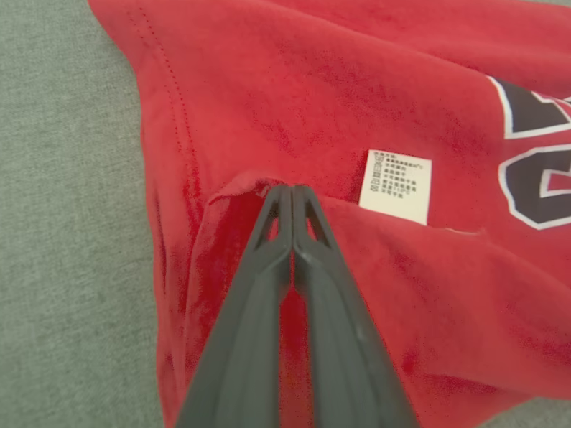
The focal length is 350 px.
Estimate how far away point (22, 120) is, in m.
0.12
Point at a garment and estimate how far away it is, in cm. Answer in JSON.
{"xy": [321, 92], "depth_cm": 13.6}
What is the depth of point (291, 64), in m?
0.14
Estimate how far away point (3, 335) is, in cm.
9.7
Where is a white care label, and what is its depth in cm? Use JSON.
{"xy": [396, 178], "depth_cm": 12.9}
